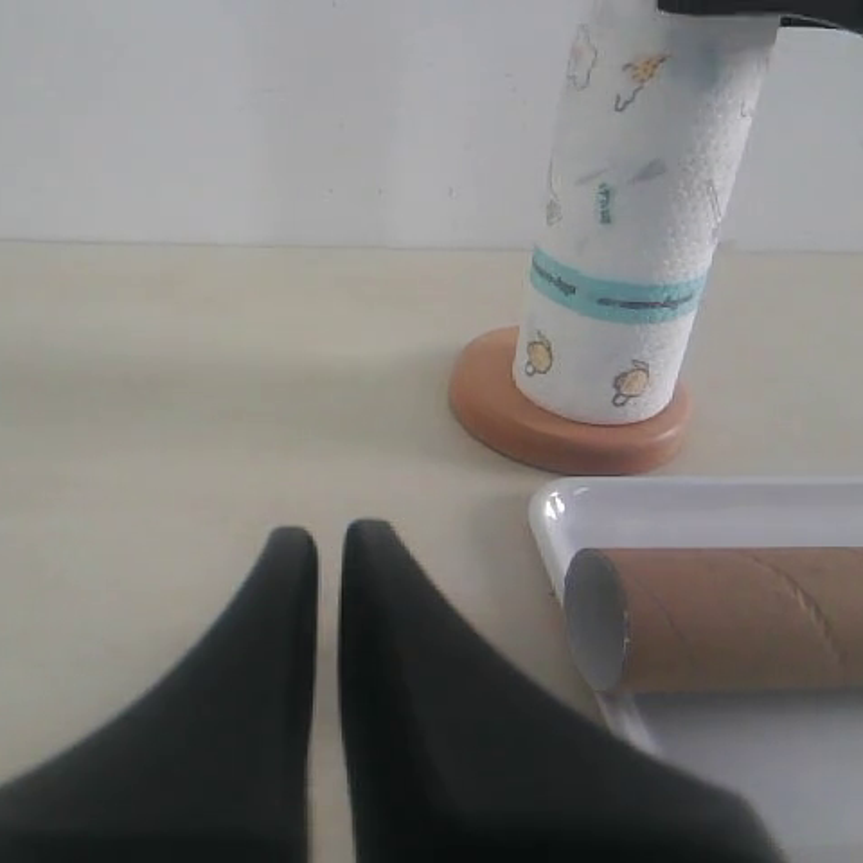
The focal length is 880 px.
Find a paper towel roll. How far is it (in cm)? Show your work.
Position in the image: (662, 88)
Endpoints: (548, 181), (718, 230)
Span in the image = √((718 − 548)² + (230 − 181)²) = 177 px
Real span ≈ 7.5 cm
Depth = focal length × real span / span in the image = 880 × 7.5 / 177 = 37.3 cm
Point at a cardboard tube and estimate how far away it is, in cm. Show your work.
Position in the image: (662, 619)
Endpoints: (736, 549), (736, 689)
Span in the image = 689 − 549 = 140 px
Real span ≈ 4.8 cm
Depth = focal length × real span / span in the image = 880 × 4.8 / 140 = 30.2 cm
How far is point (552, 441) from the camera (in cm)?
44.5
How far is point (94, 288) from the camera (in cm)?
61.3
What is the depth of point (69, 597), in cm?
36.4
